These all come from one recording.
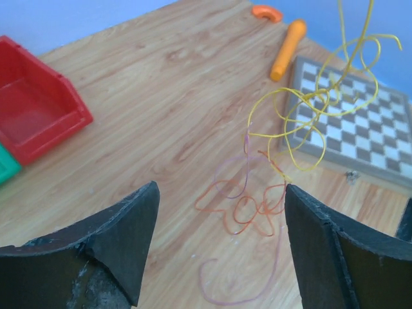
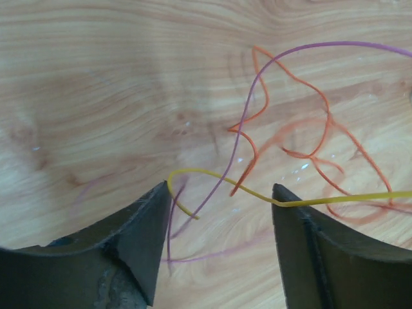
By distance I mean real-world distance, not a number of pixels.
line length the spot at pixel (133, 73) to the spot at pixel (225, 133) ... 0.078 metres.
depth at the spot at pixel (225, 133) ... 0.212 metres.
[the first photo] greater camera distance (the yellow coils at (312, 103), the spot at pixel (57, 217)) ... The yellow coils at (312, 103).
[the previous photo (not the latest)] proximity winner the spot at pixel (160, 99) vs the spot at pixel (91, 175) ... The spot at pixel (91, 175).
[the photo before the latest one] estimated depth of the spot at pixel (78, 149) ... 0.448 metres.
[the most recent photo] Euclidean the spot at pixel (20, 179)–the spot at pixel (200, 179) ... 0.108 metres.
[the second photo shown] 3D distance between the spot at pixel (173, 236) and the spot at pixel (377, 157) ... 0.239 metres.
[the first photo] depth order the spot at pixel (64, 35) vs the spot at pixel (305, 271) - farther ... The spot at pixel (64, 35).
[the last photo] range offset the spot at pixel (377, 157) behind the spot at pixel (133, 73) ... 0.114 metres.
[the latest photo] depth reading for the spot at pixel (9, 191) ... 0.157 metres.
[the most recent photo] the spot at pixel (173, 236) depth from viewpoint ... 0.199 metres.
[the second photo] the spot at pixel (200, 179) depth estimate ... 0.205 metres.
